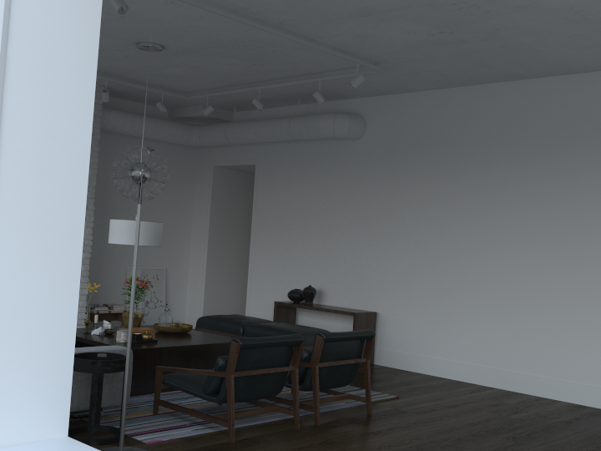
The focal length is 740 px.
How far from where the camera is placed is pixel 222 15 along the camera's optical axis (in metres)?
5.94

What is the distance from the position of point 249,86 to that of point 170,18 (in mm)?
2609

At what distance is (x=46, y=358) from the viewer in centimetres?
275

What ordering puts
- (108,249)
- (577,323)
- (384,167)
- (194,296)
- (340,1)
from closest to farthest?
(340,1), (577,323), (384,167), (108,249), (194,296)

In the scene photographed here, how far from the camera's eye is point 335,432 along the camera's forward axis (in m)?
5.46

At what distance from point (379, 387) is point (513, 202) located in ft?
7.71

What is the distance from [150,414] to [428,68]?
426 cm

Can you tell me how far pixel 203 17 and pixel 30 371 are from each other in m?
4.27

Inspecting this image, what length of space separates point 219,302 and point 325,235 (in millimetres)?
2643

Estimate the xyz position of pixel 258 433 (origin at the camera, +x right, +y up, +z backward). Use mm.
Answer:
(-296, -1477, -5302)

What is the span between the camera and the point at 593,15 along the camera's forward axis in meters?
5.46

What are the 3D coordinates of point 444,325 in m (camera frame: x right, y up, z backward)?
(1.59, -1.10, -8.11)

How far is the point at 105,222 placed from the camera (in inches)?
408

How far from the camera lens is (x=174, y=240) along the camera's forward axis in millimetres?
11178

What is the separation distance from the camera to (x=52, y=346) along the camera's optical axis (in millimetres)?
2761

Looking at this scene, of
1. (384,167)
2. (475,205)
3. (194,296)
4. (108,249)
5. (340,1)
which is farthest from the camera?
(194,296)

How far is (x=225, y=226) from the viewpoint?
1135cm

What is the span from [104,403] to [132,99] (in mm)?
6071

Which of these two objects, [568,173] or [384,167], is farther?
[384,167]

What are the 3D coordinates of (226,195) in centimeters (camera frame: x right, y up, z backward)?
(-112, 47, -1134)

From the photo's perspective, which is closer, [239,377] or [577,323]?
[239,377]

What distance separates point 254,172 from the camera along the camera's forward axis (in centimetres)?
1151

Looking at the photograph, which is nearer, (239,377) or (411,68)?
(239,377)
